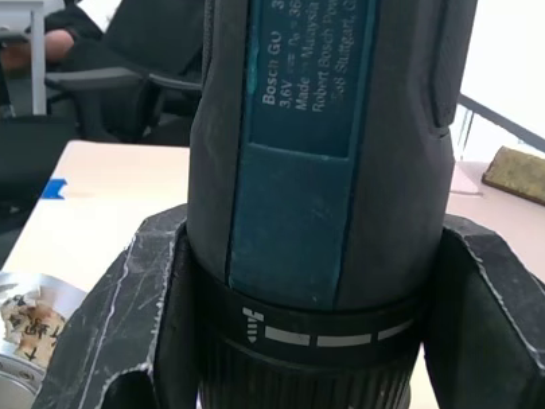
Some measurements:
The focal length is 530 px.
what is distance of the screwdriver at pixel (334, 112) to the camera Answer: About 6.0 centimeters.
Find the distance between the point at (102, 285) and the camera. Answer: About 6.7 centimeters.
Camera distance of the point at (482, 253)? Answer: About 7.1 centimeters.
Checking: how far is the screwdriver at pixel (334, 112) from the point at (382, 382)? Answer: About 4.1 centimeters.
